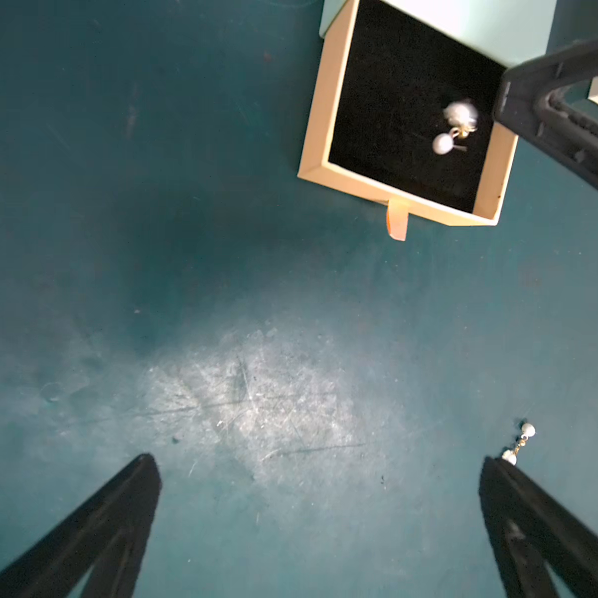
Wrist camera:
The loose earring located at (x=524, y=437) lies at roughly 230 mm from the camera.
The loose earring located at (x=524, y=437) lies to the gripper's right.
